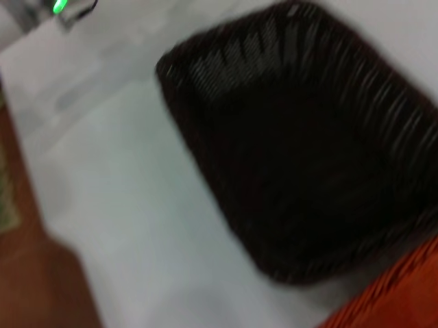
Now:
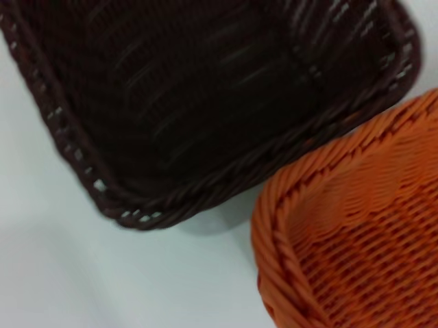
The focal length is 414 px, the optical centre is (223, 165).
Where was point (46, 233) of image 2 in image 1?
[205, 296]
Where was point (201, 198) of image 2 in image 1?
[332, 267]
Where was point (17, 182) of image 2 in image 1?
[187, 255]
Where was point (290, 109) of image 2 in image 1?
[400, 214]
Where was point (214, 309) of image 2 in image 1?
out of view
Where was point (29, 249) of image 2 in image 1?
[191, 306]
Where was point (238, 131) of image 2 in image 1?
[356, 228]
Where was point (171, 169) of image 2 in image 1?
[300, 254]
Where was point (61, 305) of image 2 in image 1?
out of view
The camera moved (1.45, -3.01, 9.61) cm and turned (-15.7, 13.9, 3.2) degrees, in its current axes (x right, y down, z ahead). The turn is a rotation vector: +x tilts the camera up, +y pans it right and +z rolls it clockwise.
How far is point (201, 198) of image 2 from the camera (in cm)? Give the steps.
Match in image 1: (332, 267)
Lens distortion: small
Without the rotation = (332, 267) rotated by (15.7, -13.9, -3.2) degrees = (229, 147)
Disparity in y = 147 - 198 = -51 px
Pixels from centre = 147 - 165 = -18 px
Depth = (focal length * move down - pixels from centre * move ahead) / disparity = (414 * (-3.01) - (-18) * 9.61) / (-51) = (-1246.14 - (-172.98)) / (-51) = -1073.16 / (-51) = 21.0 cm
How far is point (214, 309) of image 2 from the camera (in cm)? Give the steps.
Match in image 1: out of view, so can't triangulate
Depth by eye ≈ 28.0 cm
